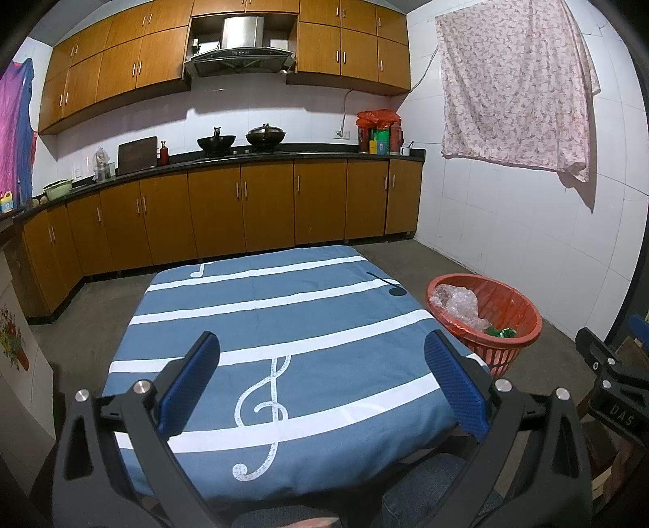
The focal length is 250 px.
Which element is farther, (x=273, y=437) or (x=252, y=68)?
(x=252, y=68)

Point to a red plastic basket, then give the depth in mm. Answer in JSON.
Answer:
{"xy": [523, 313], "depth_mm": 438}

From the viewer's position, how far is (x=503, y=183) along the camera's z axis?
1.27 metres

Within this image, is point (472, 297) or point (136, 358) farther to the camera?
point (472, 297)

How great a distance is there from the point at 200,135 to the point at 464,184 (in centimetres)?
221.3

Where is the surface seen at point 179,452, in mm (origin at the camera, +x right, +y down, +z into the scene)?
(-150, 193, 171)

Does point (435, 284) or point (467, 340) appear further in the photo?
point (435, 284)

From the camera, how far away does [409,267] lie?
1768mm

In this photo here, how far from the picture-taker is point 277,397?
26.2 cm

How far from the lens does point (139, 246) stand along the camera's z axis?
1.48 meters

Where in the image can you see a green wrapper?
(503, 332)

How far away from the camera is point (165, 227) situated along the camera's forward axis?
151.3 cm

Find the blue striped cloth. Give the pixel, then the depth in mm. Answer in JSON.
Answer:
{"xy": [284, 321], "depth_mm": 400}

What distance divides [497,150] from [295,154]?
141.7 cm

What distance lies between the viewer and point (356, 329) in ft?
1.25

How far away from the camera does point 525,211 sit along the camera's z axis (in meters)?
1.15

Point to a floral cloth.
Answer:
[515,85]

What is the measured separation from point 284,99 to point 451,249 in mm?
1977

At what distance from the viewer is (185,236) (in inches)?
62.93

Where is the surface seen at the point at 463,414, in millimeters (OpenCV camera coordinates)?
(52, 55, 69)

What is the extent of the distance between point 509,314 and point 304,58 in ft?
6.98
